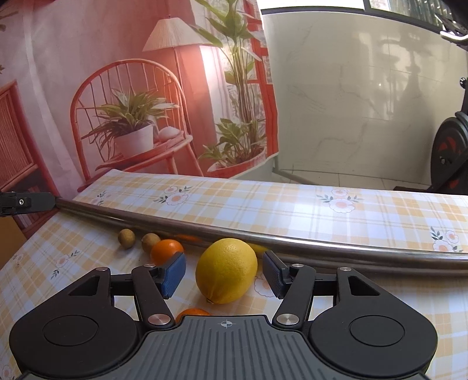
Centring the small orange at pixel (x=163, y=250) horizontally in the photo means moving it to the right.
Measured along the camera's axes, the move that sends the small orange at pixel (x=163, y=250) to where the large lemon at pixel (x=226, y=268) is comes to 69 millimeters right, 3 millimeters down and 55 millimeters back.
